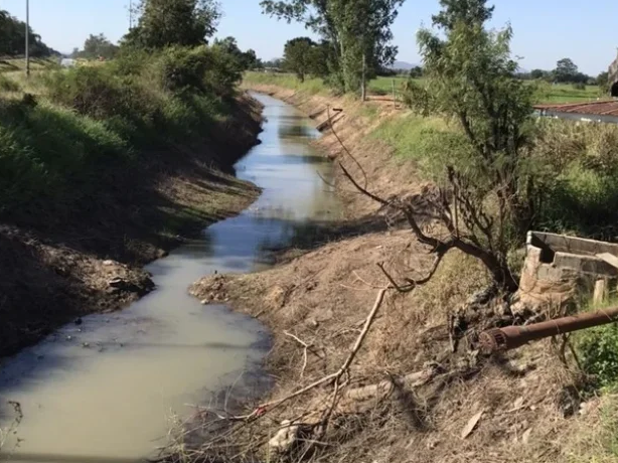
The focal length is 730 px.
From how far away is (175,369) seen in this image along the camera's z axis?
10022 mm

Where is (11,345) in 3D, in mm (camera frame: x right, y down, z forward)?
(-4182, 1605, 10210)

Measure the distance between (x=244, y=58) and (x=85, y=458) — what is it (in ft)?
147

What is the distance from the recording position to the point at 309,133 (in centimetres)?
4278

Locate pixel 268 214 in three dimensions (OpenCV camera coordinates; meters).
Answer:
(-1.11, -0.45, 19.72)

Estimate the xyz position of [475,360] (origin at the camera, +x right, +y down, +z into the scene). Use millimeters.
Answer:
(1658, 1287, 7300)

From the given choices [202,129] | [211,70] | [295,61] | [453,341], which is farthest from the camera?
[295,61]

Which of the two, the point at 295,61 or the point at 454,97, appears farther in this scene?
the point at 295,61

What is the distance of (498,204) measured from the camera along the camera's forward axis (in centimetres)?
922

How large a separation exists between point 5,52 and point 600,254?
6568cm

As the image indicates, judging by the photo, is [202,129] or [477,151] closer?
[477,151]

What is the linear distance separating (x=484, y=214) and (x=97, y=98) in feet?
52.2

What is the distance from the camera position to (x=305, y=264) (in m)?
13.0

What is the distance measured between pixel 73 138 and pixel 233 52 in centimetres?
3295

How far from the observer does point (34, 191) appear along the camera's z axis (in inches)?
553

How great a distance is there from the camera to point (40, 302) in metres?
11.4

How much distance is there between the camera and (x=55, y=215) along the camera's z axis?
556 inches

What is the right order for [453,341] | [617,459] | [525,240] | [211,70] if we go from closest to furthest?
[617,459], [453,341], [525,240], [211,70]

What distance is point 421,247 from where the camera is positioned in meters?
11.2

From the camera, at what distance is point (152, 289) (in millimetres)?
13133

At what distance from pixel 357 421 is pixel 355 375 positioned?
0.94 meters

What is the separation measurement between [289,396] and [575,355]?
277 cm

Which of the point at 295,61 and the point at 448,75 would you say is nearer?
the point at 448,75
